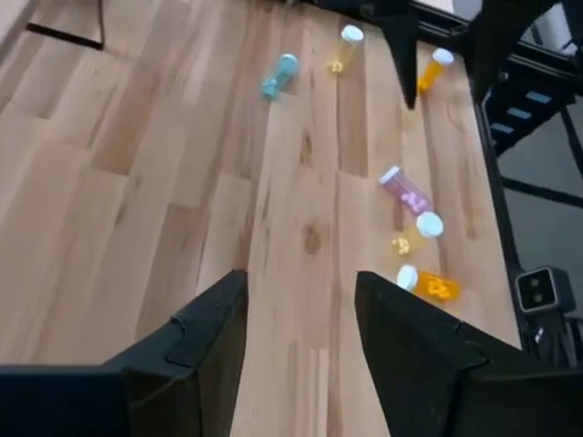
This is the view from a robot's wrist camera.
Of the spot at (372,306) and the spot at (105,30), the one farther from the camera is the spot at (105,30).
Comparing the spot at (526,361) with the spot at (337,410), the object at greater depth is the spot at (337,410).
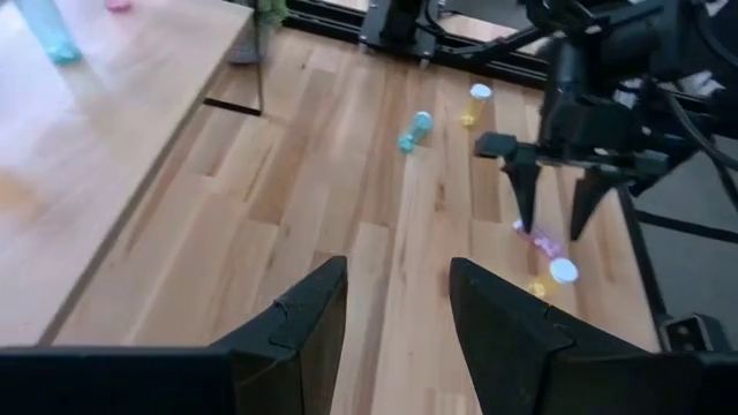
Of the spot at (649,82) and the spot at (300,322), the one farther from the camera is the spot at (649,82).
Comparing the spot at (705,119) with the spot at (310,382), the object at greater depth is the spot at (705,119).
